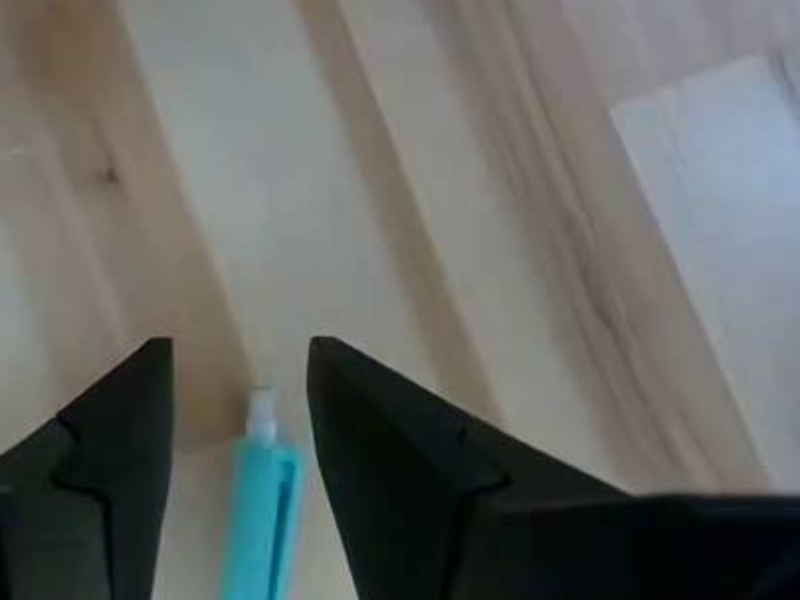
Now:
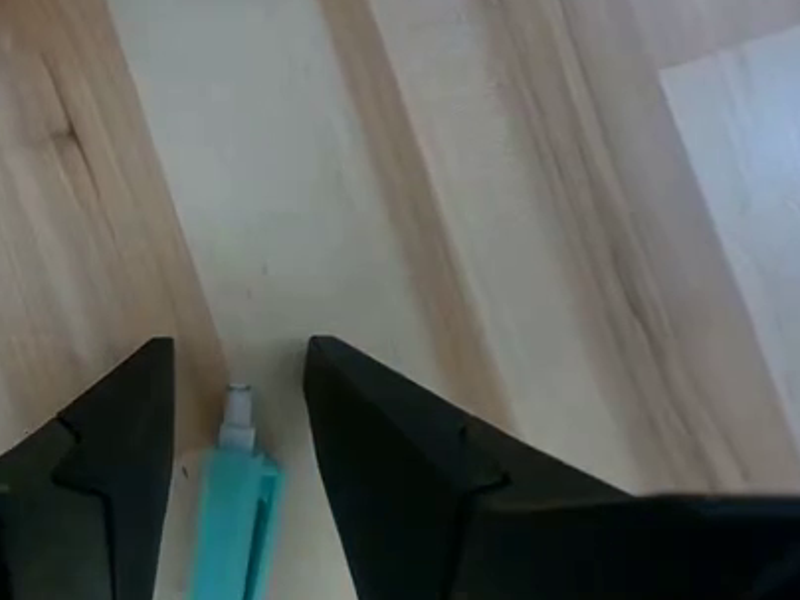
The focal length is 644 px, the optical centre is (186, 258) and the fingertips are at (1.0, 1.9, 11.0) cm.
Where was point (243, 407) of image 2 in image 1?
[266, 404]
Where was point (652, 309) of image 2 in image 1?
[613, 317]
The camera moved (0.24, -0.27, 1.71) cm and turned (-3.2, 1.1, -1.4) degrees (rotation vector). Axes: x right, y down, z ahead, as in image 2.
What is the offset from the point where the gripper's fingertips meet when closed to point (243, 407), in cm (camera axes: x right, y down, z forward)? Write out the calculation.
Same point in image 1: (266, 404)
Lens distortion: small
Corrected for the turn = (266, 404) rotated by (3.2, -1.1, 1.4) degrees = (250, 368)
Shift in y = 368 − 407 = -39 px
Pixels from centre = 368 − 258 = 110 px
Depth = (focal length × move down − pixels from centre × move ahead) / shift = (644 × (-0.27) − 110 × 1.71) / (-39) = (-173.88 − 188.1) / (-39) = -361.98 / (-39) = 9.3 cm
Right of the camera = (x − centre x) × depth / focal length = (243 − 186) × 9.3 / 644 = 0.8 cm
Down from the camera = (y − centre y) × depth / focal length = (407 − 258) × 9.3 / 644 = 2.2 cm
From the fingertips = (right, down, depth) − fingertips = (0.8, 2.2, 9.3) − (1.0, 1.9, 11.0) = (-0.2, 0.3, -1.7) cm
Is that point where the fingertips would close? yes
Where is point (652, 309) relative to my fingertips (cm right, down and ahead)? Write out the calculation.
Same point in image 1: (613, 317)
Lens distortion: small
Corrected for the turn = (613, 317) rotated by (3.2, -1.1, 1.4) degrees = (593, 290)
Shift in x = 593 − 652 = -59 px
Pixels from centre = 593 − 186 = 407 px
Depth = (focal length × move right − pixels from centre × move ahead) / shift = (644 × 0.24 − 407 × 1.71) / (-59) = (154.56 − 695.97) / (-59) = -541.41 / (-59) = 9.2 cm
Right of the camera = (x − centre x) × depth / focal length = (652 − 186) × 9.2 / 644 = 6.7 cm
Down from the camera = (y − centre y) × depth / focal length = (309 − 258) × 9.2 / 644 = 0.7 cm
From the fingertips = (right, down, depth) − fingertips = (6.7, 0.7, 9.2) − (1.0, 1.9, 11.0) = (5.7, -1.2, -1.8) cm
Is that point where the fingertips would close? no
